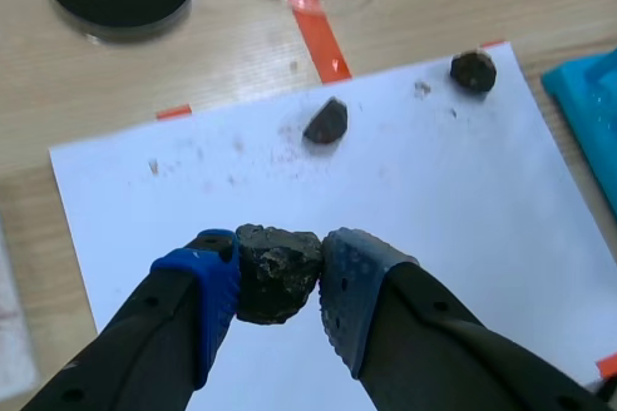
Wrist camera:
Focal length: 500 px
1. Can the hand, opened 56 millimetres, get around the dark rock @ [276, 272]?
yes
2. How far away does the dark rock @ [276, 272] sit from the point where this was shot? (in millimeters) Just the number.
143
